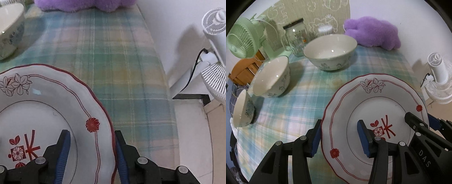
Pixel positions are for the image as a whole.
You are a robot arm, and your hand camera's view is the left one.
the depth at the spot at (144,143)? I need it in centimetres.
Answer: roughly 15.2 cm
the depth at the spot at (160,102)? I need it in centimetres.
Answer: roughly 17.9 cm
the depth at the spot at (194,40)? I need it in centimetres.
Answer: roughly 46.9 cm
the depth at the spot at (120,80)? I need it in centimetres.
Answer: roughly 18.7 cm
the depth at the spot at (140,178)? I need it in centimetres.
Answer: roughly 6.7 cm
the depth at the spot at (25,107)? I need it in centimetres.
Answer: roughly 12.7 cm
